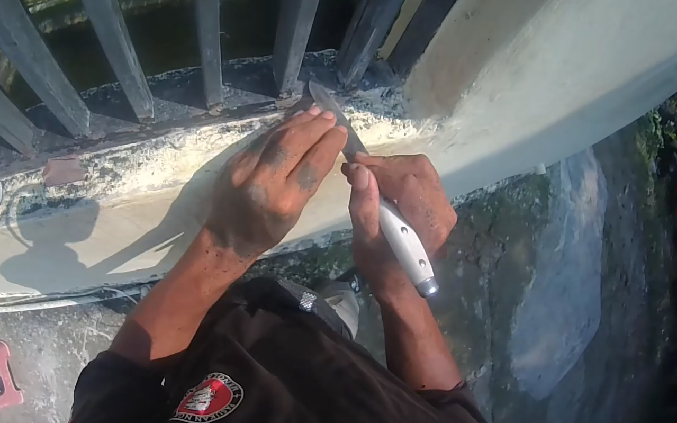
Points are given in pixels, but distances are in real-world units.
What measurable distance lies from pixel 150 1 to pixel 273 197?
1.41m

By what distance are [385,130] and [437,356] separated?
0.26 meters

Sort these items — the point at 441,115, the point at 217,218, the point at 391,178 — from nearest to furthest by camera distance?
the point at 391,178
the point at 217,218
the point at 441,115

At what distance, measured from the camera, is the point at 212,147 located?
27.9 cm

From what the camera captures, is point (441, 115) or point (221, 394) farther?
point (441, 115)

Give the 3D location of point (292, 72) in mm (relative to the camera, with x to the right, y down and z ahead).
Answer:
(-36, -114, 249)

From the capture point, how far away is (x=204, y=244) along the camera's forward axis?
0.27 metres

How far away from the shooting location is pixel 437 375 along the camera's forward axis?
0.35 metres

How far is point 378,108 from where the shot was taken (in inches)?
12.77

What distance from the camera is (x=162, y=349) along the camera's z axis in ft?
0.95

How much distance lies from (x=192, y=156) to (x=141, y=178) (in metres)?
0.05

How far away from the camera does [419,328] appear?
0.31 m

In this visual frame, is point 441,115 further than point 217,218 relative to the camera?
Yes

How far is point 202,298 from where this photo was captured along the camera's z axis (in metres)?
0.28

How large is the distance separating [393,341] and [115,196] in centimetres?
32.4

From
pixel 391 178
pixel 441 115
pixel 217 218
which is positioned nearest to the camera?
pixel 391 178

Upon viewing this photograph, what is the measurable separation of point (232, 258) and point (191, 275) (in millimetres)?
47

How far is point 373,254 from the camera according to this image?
0.801 feet

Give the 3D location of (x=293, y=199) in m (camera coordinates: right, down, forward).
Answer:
(-0.030, -0.008, 0.220)

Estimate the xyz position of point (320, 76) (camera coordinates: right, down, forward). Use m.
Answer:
(-0.015, -0.131, 0.300)

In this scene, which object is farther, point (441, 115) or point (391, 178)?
point (441, 115)

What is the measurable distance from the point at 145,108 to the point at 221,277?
16.0 cm

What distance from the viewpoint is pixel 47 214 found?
0.719ft
